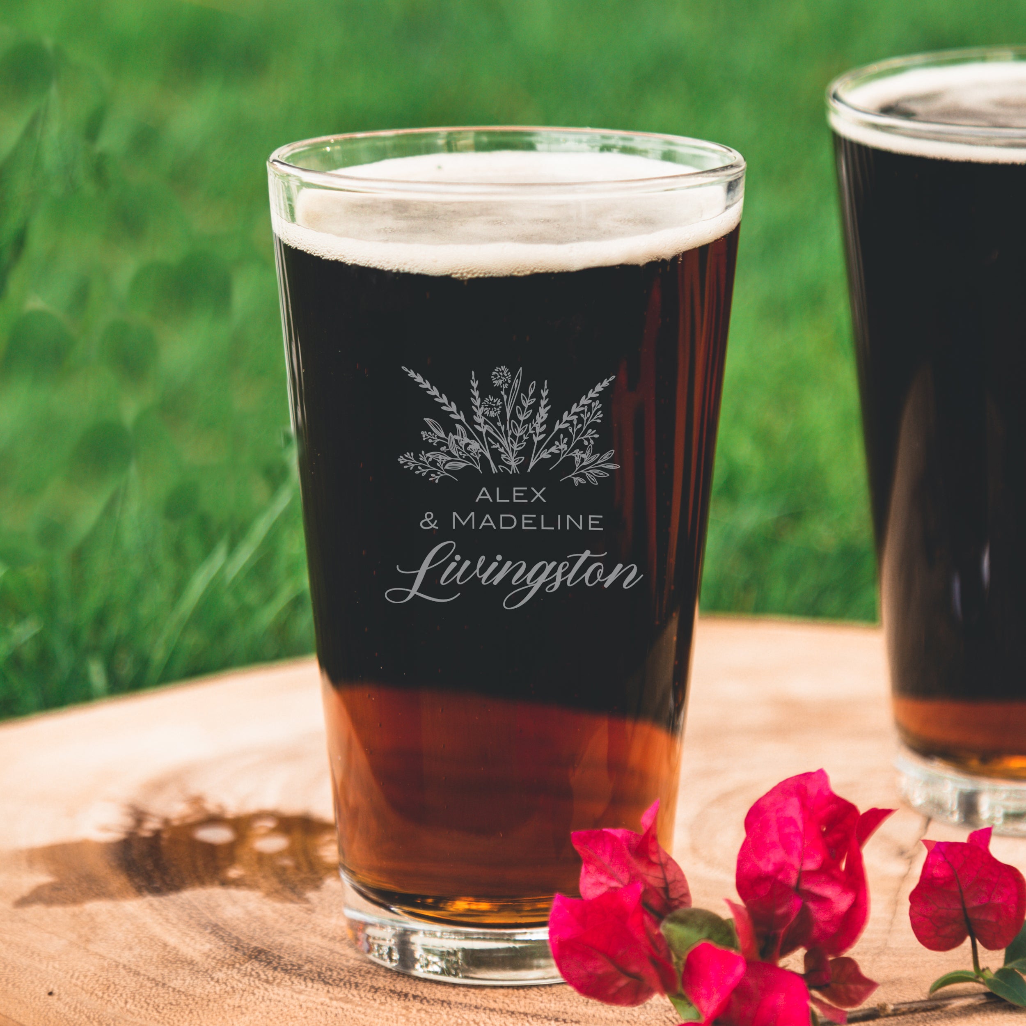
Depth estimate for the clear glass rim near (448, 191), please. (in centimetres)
38.6 cm, roughly.

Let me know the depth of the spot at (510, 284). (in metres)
It's 0.390 m away.

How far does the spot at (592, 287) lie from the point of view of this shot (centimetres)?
39.2 cm or so.

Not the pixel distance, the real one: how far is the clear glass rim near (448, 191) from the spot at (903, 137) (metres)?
roughly 0.122 m

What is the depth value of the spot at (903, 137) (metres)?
Estimated at 0.460 m.

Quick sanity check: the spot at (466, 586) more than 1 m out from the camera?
no

